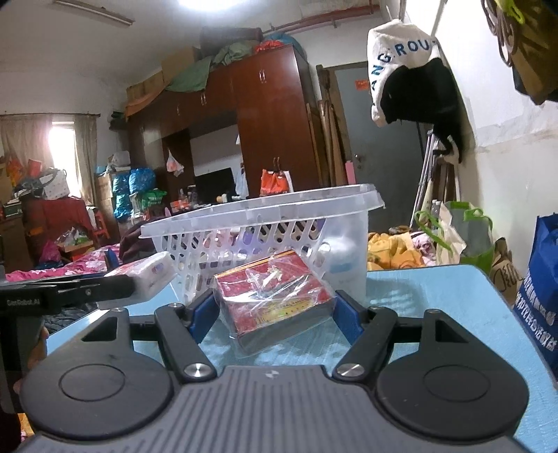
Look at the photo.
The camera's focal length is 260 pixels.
[INFO] the spot at pixel [203, 141] distance to camera: 3.30 metres.
[INFO] depth to the spot at pixel [371, 143]: 2.43 metres.
[INFO] viewer distance to the spot at pixel [349, 63]: 2.40 metres.
[INFO] the spot at pixel [214, 166] depth from viewpoint: 3.31 metres.
[INFO] camera-to-spot at pixel [277, 230] distance: 0.24 metres.
[INFO] the spot at pixel [206, 275]/the spot at pixel [345, 286] farther from lens: The spot at pixel [206, 275].
[INFO] distance from the spot at pixel [371, 143] to the spot at pixel [206, 275]: 2.58 metres.
